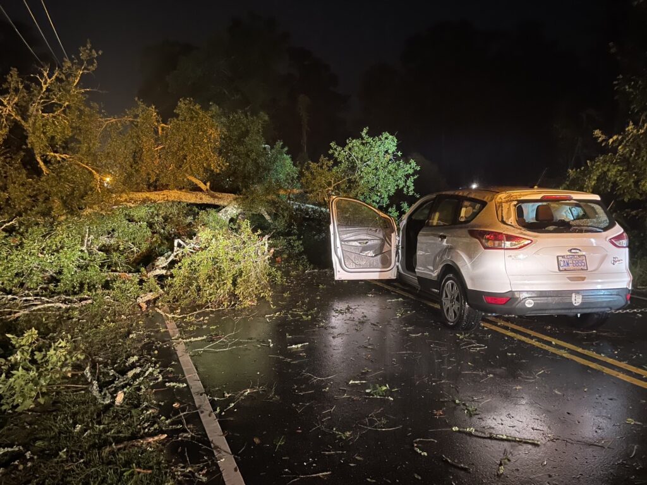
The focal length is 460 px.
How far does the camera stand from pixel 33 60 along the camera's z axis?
74.3 feet

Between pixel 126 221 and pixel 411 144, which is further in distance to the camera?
pixel 411 144

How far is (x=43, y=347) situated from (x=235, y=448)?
312 cm

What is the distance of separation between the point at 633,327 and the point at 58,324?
7.46 metres

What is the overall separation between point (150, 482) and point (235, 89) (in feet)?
105

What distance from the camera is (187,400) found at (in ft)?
13.3

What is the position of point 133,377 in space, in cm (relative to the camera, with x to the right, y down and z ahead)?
(-187, 132, 455)

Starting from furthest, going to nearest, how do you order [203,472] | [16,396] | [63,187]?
[63,187] > [16,396] > [203,472]

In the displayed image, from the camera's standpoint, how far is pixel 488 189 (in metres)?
5.70

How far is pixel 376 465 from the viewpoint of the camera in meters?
3.07

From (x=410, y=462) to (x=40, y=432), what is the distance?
271 centimetres

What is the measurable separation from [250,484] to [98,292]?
527cm

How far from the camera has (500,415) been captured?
3.69 meters

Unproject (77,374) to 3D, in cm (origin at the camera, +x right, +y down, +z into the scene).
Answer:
(-243, 131, 459)

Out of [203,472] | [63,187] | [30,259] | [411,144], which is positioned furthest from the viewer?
[411,144]

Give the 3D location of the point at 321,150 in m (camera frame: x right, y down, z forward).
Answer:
(-0.12, -7.22, 36.41)

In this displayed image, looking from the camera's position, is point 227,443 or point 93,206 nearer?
point 227,443

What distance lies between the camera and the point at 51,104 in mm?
9719

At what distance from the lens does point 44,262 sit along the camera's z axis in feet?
23.4

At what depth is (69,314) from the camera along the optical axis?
261 inches

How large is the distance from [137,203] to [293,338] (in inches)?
255

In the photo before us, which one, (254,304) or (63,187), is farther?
(63,187)

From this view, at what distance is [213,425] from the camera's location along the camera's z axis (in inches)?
142
